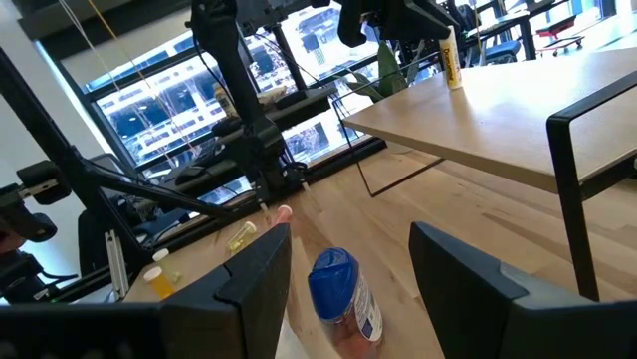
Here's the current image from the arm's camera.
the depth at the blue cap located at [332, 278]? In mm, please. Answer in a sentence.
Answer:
The estimated depth of the blue cap located at [332, 278] from the camera is 259 millimetres.
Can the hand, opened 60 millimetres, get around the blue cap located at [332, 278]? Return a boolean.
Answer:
True
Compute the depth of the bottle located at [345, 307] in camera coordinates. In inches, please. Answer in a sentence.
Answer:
The distance between the lens and the bottle located at [345, 307] is 10.2 inches.
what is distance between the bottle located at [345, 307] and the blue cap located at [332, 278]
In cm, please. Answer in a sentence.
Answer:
The bottle located at [345, 307] and the blue cap located at [332, 278] sit about 2.5 centimetres from each other.
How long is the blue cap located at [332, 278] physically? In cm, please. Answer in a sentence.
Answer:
The real-world length of the blue cap located at [332, 278] comes to approximately 5.7 centimetres.
